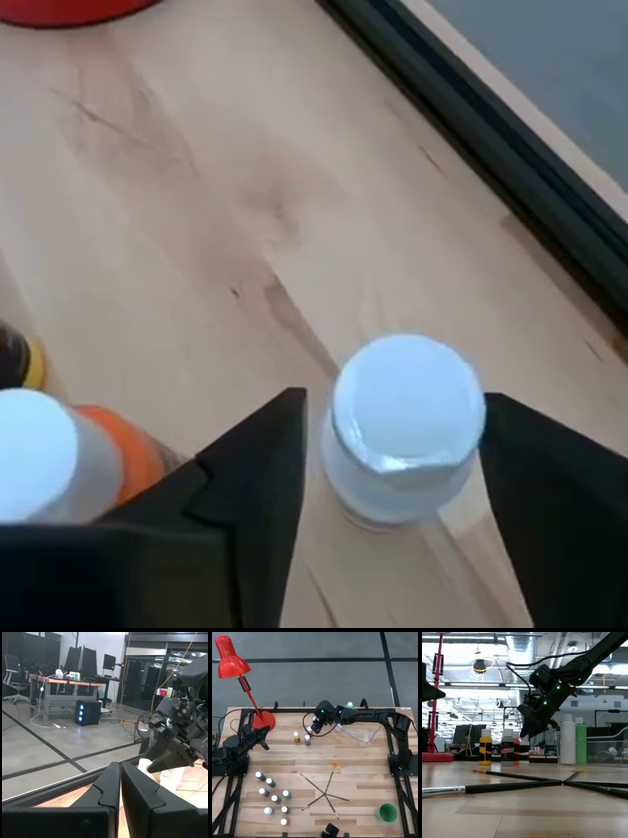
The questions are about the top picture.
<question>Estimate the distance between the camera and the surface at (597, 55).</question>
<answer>about 142cm</answer>
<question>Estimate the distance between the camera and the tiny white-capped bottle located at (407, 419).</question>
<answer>about 10cm</answer>
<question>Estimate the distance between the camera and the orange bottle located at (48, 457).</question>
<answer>about 10cm</answer>
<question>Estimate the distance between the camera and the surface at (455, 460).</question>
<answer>about 9cm</answer>
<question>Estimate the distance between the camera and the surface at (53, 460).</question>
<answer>about 10cm</answer>
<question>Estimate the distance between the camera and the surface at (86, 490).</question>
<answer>about 10cm</answer>
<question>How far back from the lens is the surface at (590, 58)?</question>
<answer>about 142cm</answer>
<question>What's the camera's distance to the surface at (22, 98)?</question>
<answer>about 27cm</answer>
